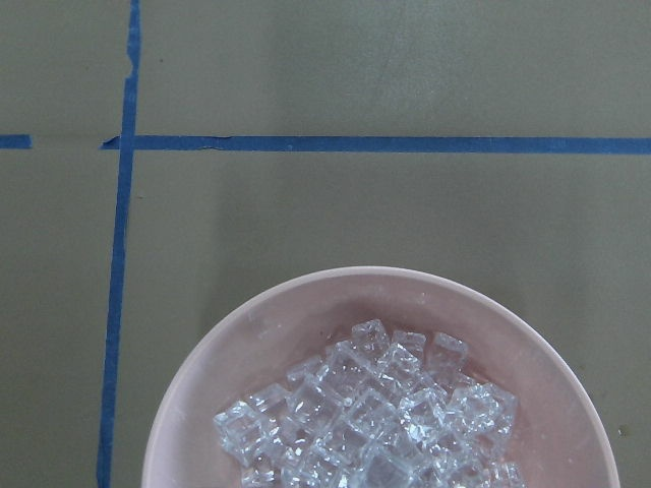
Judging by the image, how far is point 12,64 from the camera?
340mm

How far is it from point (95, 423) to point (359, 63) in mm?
300

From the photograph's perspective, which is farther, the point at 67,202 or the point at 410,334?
the point at 67,202

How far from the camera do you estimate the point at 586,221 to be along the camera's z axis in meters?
0.294

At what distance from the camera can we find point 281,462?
0.254m

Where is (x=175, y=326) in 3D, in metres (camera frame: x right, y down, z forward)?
(-0.101, 0.057, 0.315)

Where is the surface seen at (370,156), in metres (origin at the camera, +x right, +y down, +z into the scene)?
(0.029, -0.057, 0.309)

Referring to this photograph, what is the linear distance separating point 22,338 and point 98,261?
0.075 metres

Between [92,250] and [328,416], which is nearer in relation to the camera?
[328,416]

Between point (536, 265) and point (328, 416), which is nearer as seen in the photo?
point (328, 416)

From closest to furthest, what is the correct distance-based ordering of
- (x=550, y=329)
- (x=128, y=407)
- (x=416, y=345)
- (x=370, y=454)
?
1. (x=370, y=454)
2. (x=416, y=345)
3. (x=550, y=329)
4. (x=128, y=407)

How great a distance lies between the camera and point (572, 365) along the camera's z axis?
289 millimetres

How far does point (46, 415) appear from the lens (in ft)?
1.048

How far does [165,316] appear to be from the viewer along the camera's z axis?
1.037 ft

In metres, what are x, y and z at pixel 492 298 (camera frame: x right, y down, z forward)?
(0.105, 0.035, 0.296)

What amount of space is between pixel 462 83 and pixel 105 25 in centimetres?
25.3

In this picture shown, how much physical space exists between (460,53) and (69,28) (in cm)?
27.6

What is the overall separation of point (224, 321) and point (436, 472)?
133 millimetres

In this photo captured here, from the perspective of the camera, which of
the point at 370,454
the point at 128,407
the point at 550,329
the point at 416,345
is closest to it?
the point at 370,454

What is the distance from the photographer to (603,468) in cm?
19.3

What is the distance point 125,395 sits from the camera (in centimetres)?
31.5

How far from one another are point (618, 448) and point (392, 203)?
203 millimetres

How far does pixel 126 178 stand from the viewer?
1.067 ft
